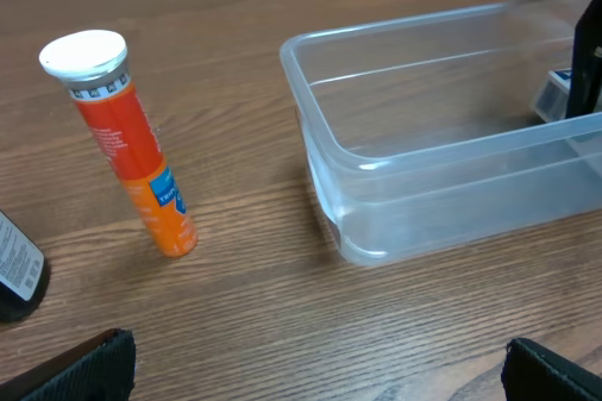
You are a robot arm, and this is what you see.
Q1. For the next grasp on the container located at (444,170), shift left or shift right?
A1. right

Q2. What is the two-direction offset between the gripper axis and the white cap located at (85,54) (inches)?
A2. left: 3.8; up: 2.5

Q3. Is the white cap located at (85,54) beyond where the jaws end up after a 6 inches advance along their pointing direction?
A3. nope

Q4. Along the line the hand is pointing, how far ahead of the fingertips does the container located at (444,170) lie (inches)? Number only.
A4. 4.3

